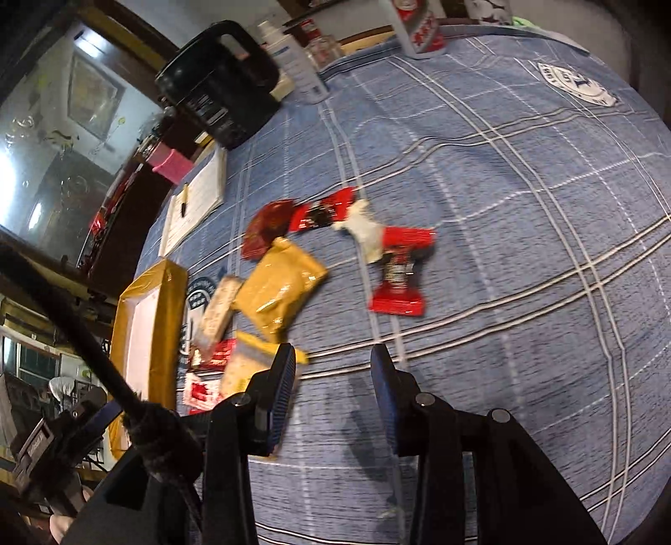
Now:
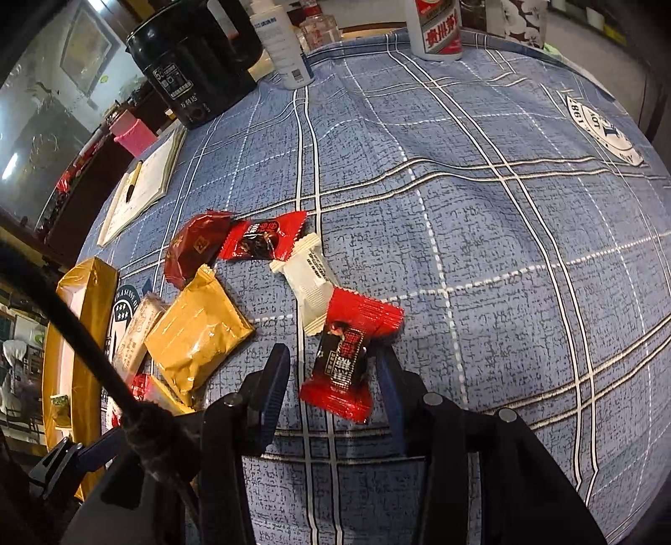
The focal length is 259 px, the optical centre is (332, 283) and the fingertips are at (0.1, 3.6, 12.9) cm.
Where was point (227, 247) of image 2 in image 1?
[294, 223]
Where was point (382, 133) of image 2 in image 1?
[396, 125]
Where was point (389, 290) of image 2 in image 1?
[422, 226]
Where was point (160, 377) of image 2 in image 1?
[249, 326]
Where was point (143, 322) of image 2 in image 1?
[225, 295]
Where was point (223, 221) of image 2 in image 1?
[288, 205]
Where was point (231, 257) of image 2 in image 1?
[299, 229]
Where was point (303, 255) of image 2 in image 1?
[358, 212]
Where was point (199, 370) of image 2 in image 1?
[287, 310]
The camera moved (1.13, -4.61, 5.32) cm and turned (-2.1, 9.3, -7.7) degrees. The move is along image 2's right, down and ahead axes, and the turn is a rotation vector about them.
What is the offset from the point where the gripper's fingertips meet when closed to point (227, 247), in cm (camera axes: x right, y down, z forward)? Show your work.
In image 1: (294, 223)
Lens distortion: small
Without the rotation = (294, 223) rotated by (2.1, -9.3, 7.7) degrees = (259, 203)
Disparity in y = 203 − 247 = -44 px
Pixels from centre = 203 − 283 = -80 px
Depth = (focal length × move down − pixels from centre × move ahead) / disparity = (259 × (-4.61) − (-80) × 5.32) / (-44) = (-1193.99 − (-425.6)) / (-44) = -768.39 / (-44) = 17.5 cm
Right of the camera ≈ -7.6 cm
Down from the camera ≈ -2.6 cm
Offset = (right, down, depth) − fingertips = (-7.6, -2.6, 17.5) − (0.1, 3.6, 12.9) = (-7.7, -6.2, 4.6) cm
Between the fingers? no
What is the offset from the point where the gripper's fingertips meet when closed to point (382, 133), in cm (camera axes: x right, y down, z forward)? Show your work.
In image 1: (396, 125)
Lens distortion: too large to triangulate
Estimated depth ≈ 17.0 cm
Right of the camera ≈ 3.8 cm
Down from the camera ≈ -11.4 cm
Offset = (right, down, depth) − fingertips = (3.8, -11.4, 17.0) − (0.1, 3.6, 12.9) = (3.7, -15.0, 4.1) cm
Between the fingers? no
